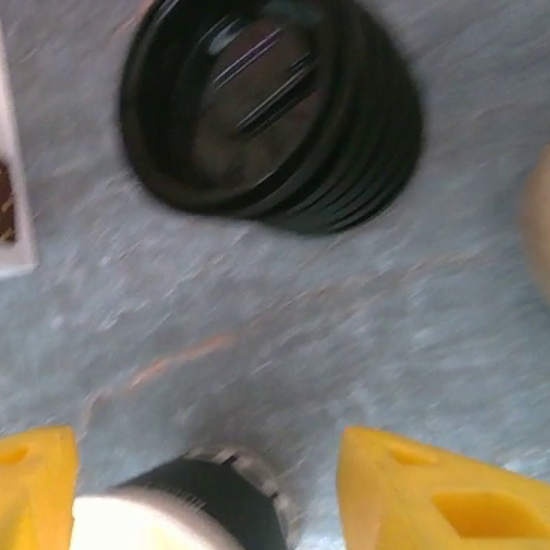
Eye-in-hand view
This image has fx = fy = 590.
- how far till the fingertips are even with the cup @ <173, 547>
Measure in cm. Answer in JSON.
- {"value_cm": 3}
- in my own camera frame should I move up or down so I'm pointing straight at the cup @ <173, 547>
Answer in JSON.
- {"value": "down"}
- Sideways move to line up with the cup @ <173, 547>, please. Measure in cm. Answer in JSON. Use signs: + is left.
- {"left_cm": 1}
